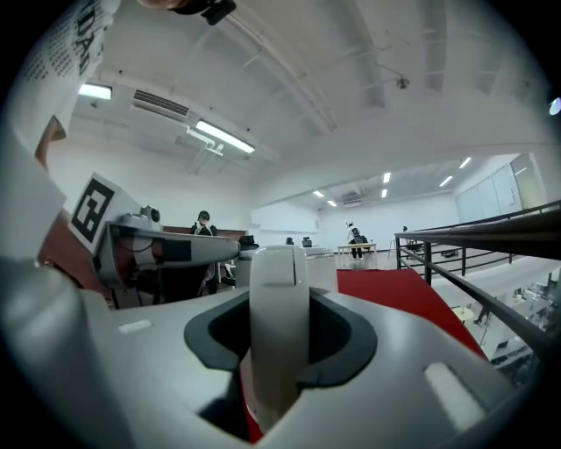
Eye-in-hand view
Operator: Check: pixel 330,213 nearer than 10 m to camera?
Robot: Yes
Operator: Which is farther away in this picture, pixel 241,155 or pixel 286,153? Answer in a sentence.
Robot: Pixel 286,153 is the more distant one.
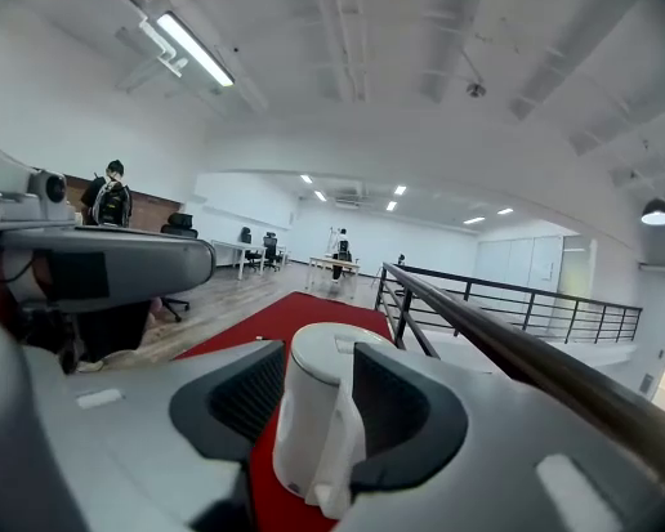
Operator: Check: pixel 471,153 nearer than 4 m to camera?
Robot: Yes
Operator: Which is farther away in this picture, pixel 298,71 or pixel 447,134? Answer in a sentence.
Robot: Pixel 447,134 is the more distant one.
